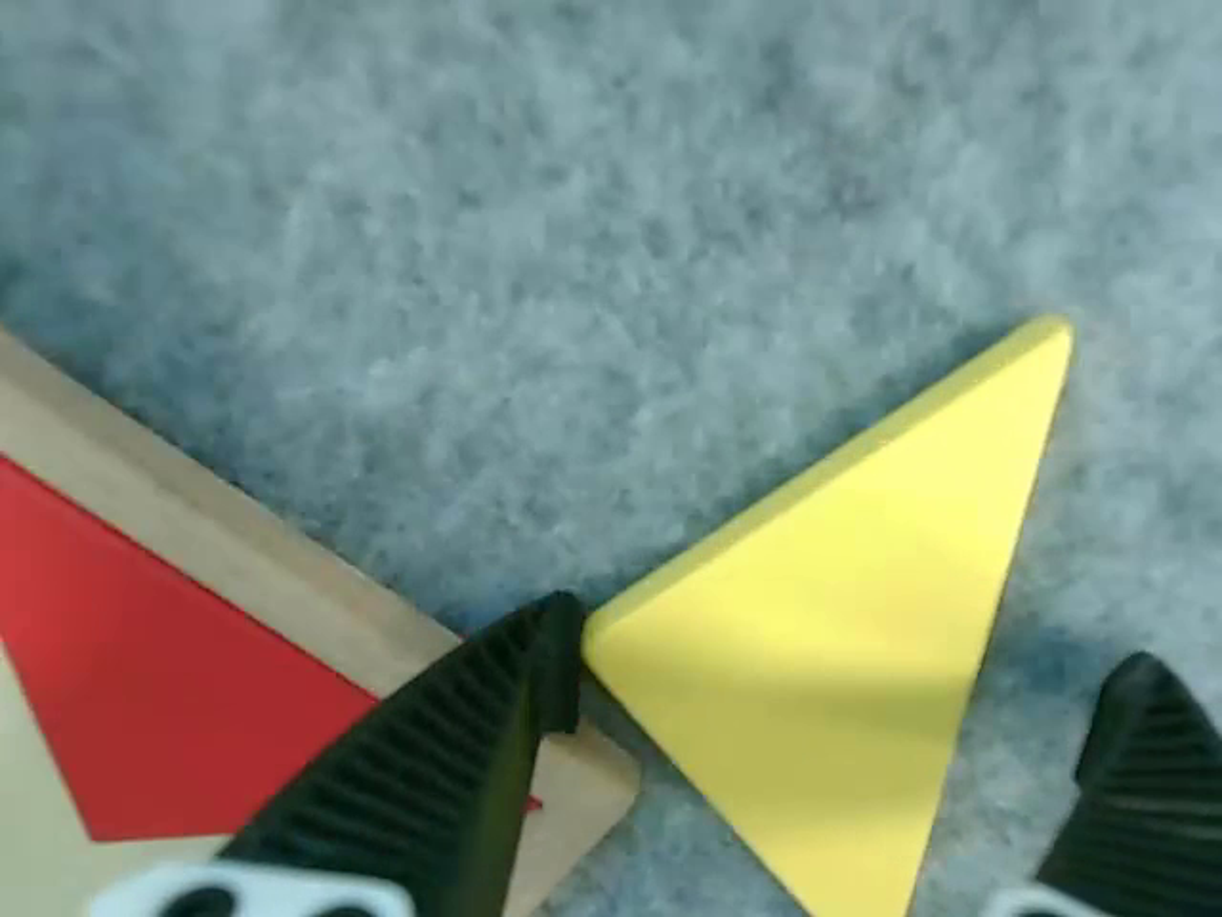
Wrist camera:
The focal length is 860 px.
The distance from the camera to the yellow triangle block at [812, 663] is 105 mm.
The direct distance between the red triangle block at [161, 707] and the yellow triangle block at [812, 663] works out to 87 mm.
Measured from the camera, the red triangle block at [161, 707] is 116 mm away.
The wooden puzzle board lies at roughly 106 mm from the camera.
